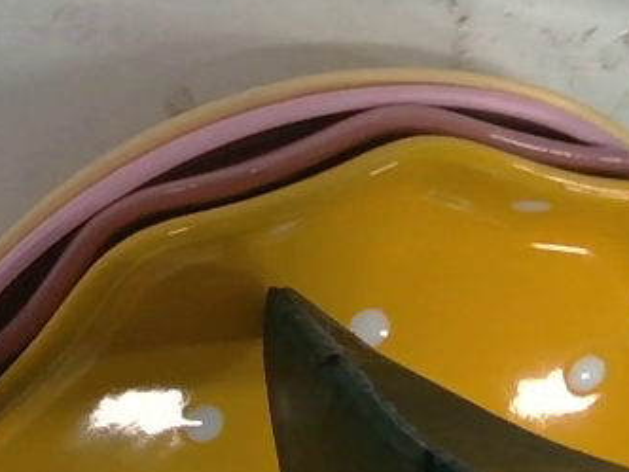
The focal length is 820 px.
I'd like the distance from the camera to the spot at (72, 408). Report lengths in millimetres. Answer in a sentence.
I'd estimate 143 millimetres.
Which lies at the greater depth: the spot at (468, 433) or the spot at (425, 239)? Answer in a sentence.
The spot at (425, 239), it's more distant.
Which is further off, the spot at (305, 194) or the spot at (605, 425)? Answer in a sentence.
My answer is the spot at (605, 425).
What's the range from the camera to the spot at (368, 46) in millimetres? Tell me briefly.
Estimated at 177 millimetres.
